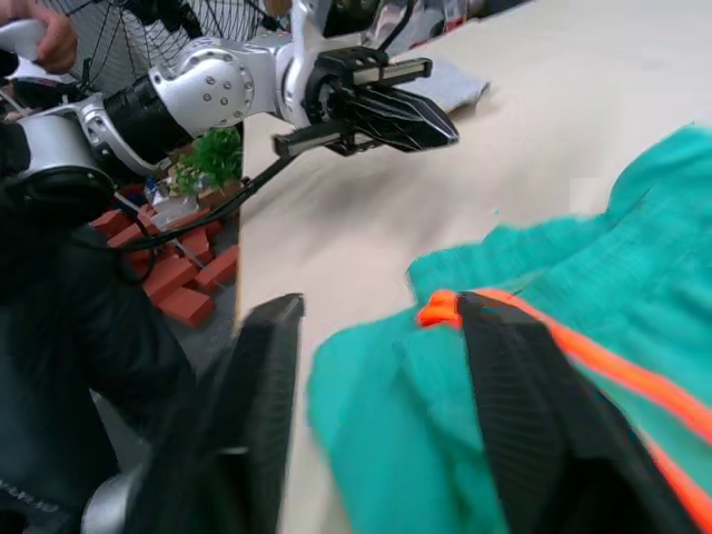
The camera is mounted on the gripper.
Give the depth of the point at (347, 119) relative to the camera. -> About 272 mm
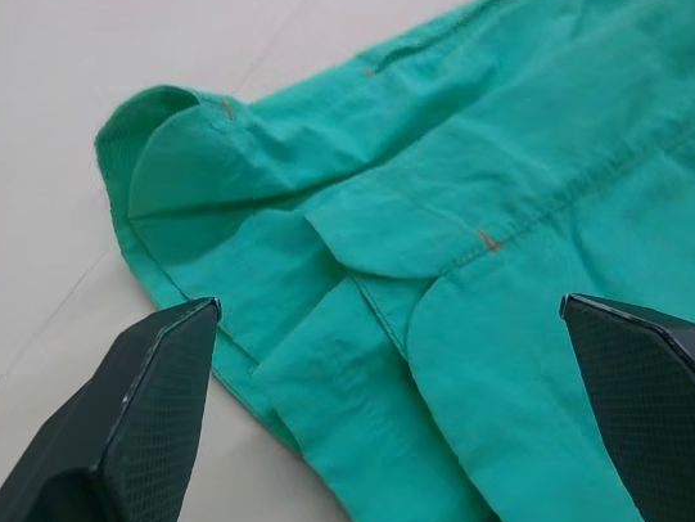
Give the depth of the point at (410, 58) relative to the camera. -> About 266 mm
